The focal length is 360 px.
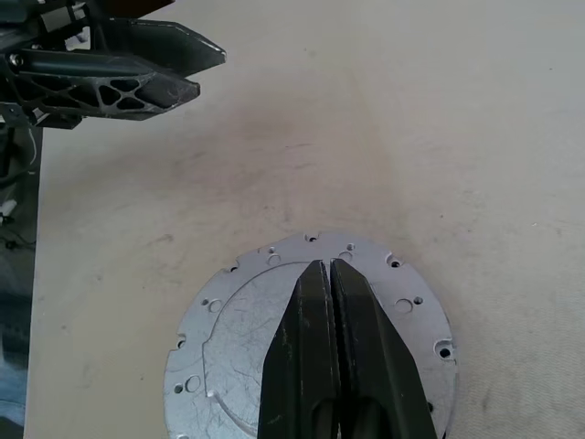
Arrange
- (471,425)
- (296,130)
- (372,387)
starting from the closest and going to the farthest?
(372,387) → (471,425) → (296,130)

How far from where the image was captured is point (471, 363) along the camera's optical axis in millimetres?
122

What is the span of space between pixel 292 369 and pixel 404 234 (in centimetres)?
11.4

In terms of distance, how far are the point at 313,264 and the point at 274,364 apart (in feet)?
0.11

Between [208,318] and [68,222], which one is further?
[68,222]

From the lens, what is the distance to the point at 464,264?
14.6cm

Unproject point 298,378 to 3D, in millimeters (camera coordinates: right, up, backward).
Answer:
(1, -27, -61)

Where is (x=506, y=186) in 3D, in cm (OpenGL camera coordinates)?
(10.0, 1.5, -16.7)

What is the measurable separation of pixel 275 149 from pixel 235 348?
0.15 meters

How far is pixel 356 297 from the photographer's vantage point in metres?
0.08

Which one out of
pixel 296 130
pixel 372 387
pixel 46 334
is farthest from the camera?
pixel 296 130

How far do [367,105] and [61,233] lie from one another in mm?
215

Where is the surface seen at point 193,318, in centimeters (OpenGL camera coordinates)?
(-3.1, -3.3, -11.8)

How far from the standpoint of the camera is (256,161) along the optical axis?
0.743 ft

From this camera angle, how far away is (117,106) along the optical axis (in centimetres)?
14.0

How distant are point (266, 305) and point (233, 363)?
20 millimetres

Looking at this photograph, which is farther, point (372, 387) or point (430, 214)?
point (430, 214)

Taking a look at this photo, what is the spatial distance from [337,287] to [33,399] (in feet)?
0.53

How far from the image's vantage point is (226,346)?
0.11m

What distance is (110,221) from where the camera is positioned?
22.9 cm

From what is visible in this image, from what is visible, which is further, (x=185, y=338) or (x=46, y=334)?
(x=46, y=334)

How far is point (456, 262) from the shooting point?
14.7 cm

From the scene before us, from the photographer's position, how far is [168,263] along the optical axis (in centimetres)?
19.1
